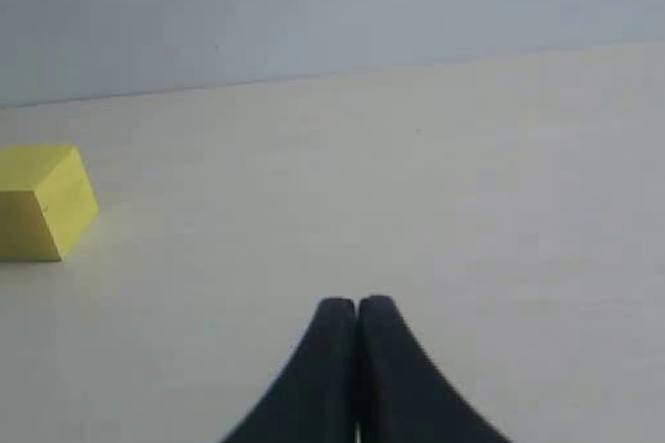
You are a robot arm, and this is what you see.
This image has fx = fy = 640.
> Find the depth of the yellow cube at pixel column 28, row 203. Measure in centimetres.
43.0 centimetres
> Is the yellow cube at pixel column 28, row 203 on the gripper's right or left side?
left
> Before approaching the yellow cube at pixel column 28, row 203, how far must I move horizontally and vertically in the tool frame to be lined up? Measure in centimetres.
left by 21.1 centimetres, down by 10.0 centimetres
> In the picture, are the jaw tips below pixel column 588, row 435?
no
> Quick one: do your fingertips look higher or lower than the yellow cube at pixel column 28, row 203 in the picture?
lower
